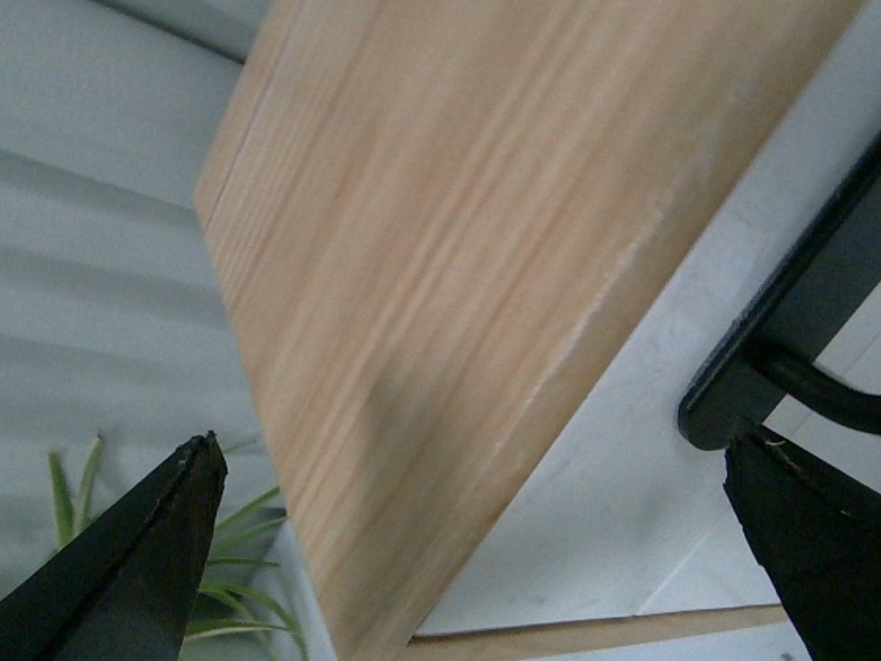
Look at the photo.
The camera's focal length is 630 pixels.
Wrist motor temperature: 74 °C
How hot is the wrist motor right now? The wrist motor is at 74 °C.
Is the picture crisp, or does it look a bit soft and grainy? It looks a bit soft and grainy.
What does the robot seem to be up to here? possibly reaching for a black handle
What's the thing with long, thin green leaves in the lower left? a plant
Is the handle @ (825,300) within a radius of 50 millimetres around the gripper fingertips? no
